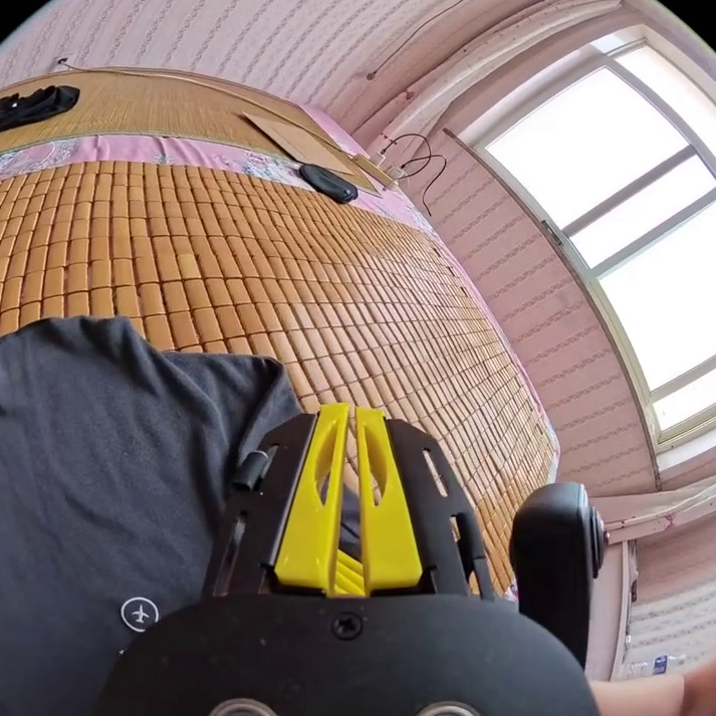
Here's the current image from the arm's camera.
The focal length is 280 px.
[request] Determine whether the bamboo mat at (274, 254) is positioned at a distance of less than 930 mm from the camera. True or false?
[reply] true
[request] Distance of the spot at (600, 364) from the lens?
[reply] 1302 mm
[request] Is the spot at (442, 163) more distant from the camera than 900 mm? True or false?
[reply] true
